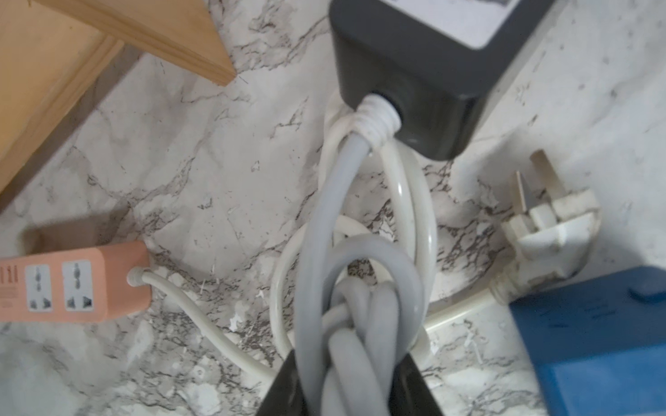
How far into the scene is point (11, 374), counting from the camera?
31.3 cm
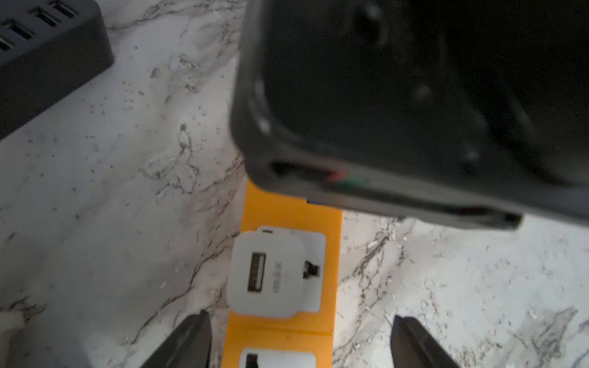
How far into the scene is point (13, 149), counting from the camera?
16.0 cm
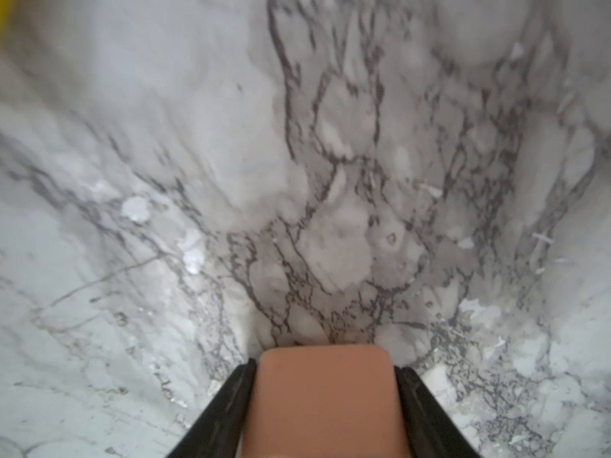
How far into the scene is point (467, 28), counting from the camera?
6.1 cm
